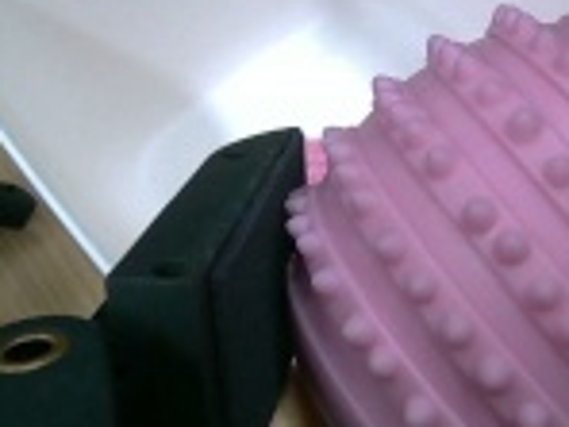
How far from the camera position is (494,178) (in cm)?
7.0

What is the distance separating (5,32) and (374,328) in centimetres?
26.3

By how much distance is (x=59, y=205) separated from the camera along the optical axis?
20.6 centimetres

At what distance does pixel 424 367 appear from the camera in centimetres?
7.1

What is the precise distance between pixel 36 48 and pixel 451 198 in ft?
0.91

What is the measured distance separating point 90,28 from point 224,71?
0.228 feet

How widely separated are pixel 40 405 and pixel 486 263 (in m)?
0.04

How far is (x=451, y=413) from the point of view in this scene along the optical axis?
0.07 m

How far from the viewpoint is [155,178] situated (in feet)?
1.24

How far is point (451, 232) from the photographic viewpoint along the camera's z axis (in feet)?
0.23

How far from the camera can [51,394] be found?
65mm

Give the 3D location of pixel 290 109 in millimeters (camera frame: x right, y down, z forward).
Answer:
(4, -47, 382)

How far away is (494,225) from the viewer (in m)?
0.07

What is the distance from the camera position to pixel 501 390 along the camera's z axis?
6.7cm

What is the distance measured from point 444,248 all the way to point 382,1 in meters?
0.34

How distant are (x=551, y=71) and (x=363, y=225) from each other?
0.02 m

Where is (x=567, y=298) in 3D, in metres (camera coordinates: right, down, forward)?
(0.023, 0.007, 0.065)

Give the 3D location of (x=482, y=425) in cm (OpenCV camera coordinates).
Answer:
(1.7, 1.8, 7.0)
